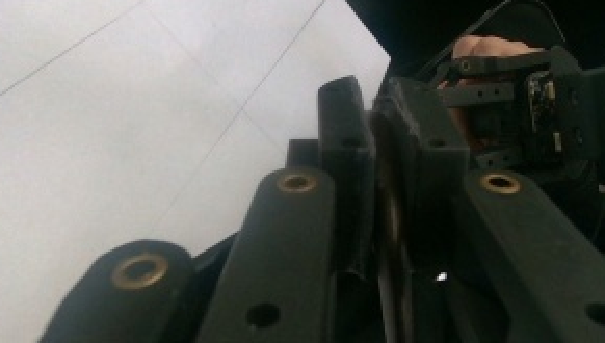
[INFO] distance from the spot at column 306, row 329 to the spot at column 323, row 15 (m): 0.442
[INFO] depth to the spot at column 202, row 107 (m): 0.299
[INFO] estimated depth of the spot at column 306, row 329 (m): 0.053
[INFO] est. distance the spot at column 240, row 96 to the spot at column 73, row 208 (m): 0.143
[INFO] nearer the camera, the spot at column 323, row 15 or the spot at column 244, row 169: spot at column 244, row 169
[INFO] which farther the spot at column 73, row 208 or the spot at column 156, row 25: spot at column 156, row 25
